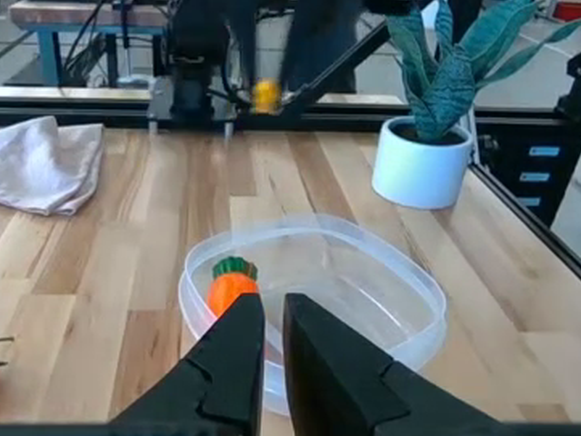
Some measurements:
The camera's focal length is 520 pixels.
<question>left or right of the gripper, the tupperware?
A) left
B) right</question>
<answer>B)</answer>
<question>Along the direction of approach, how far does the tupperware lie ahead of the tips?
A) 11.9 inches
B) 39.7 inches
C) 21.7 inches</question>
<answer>A)</answer>
